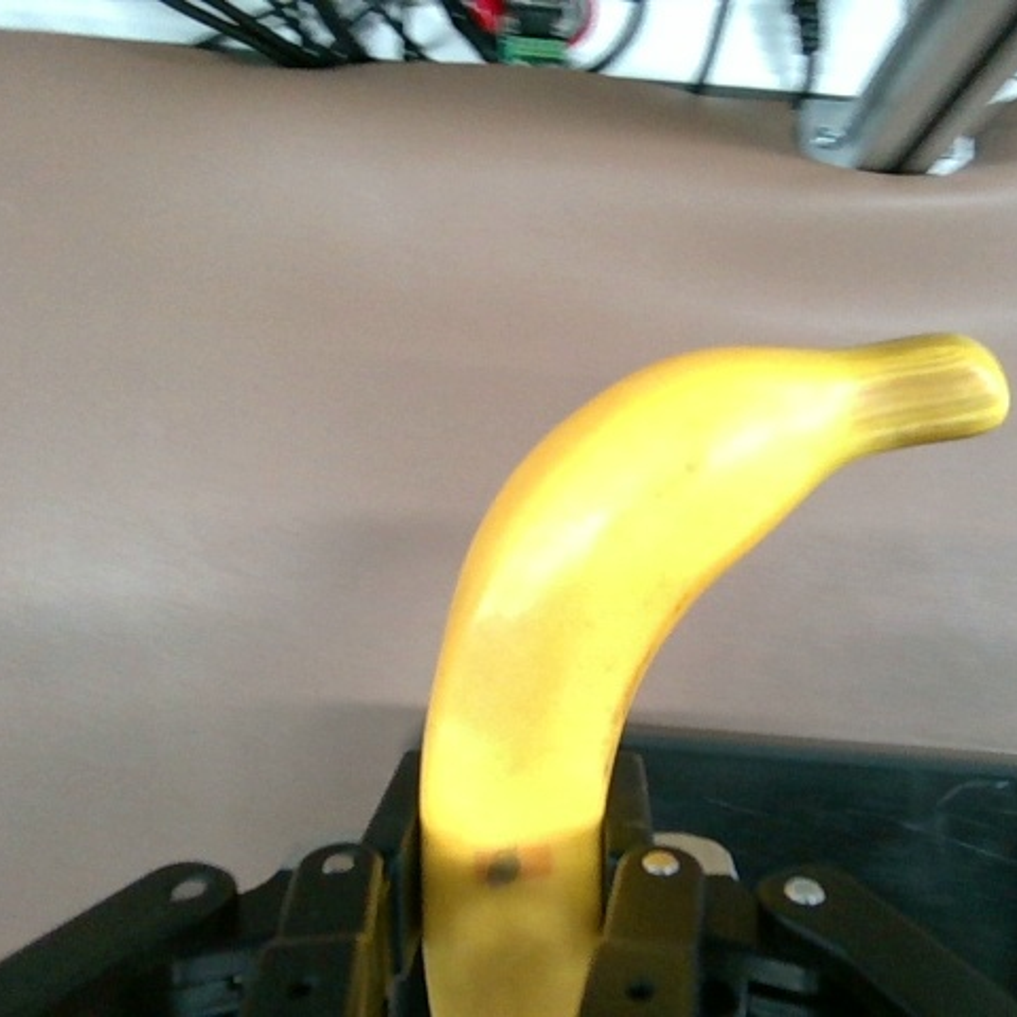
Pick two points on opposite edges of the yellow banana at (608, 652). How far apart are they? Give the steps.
Physical size ≈ 11.3 cm
Edge pixels: (423, 911), (825, 352)
Size in pixels = √((825 - 423)² + (911 - 352)²) = 689 px
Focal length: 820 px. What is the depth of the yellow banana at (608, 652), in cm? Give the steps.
Distance from the camera = focal length · physical size / size in pixels = 820 · 11.3 / 689 = 13.4 cm
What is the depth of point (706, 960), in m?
0.105
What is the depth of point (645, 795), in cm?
14.4
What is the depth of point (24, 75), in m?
0.387
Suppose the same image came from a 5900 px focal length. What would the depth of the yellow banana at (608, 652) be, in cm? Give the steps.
Distance from the camera = focal length · physical size / size in pixels = 5900 · 11.3 / 689 = 96.8 cm
